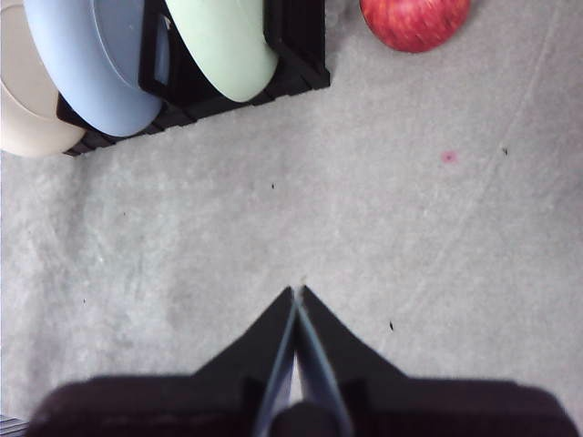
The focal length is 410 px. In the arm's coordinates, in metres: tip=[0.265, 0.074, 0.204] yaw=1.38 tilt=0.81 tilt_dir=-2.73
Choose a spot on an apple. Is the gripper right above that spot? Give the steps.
Apple: pixel (414, 26)
Going straight down, the gripper lands at: (435, 317)
Error right in the picture ≈ 0.016 m (as if seen from straight overhead; perspective puts the point's pixel left of the landing spot)
Error up in the picture ≈ 0.192 m
Picture right, in the arm's axes = (cos(yaw), sin(yaw)) = (cos(1.38), sin(1.38)) = (0.190, 0.982)
Picture up, in the arm's axes = (-sin(yaw), cos(yaw)) = (-0.982, 0.190)
Move = error right × picture right + error up × picture up = 0.016 × (0.190, 0.982) + 0.192 × (-0.982, 0.190) = (-0.186, 0.052) m
New position = tip + move = (0.265, 0.074) + (-0.186, 0.052) = (0.079, 0.126) m
Distance to move = √((-0.186)² + 0.052²) = 0.193 m
Lined up (within 0.02 m)? 0.193 ≥ 0.02, so no
